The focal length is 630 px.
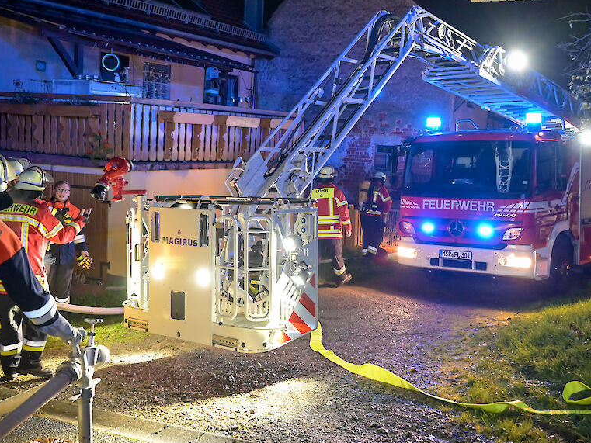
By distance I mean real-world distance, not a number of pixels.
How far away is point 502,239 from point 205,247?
4758 millimetres

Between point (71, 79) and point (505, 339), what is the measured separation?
33.1ft

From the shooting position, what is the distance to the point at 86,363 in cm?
398

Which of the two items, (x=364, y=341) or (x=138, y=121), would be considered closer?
(x=364, y=341)

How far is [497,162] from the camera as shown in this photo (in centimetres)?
891

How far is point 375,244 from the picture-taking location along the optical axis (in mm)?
11901

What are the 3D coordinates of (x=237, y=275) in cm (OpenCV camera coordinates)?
(-51, 47, 560)

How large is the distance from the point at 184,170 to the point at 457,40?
15.8ft

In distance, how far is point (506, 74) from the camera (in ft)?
32.4

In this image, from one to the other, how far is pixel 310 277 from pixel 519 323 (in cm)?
284

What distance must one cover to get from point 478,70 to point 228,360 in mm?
5692

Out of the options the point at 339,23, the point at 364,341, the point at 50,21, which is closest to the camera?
the point at 364,341

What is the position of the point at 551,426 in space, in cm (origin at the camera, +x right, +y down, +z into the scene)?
(189, 151, 465)

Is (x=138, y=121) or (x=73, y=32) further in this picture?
(x=73, y=32)

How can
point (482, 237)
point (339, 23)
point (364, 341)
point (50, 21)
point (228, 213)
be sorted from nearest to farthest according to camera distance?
point (228, 213) → point (364, 341) → point (482, 237) → point (50, 21) → point (339, 23)

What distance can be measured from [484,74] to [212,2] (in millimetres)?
12217

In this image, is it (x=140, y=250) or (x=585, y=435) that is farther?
(x=140, y=250)

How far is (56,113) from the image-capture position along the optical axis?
977cm

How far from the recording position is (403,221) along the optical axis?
9.60m

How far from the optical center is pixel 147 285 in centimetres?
624

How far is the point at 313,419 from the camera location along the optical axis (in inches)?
191

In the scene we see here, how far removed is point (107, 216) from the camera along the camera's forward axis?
29.8 ft

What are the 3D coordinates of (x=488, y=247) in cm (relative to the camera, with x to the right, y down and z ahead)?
(269, 36, 873)
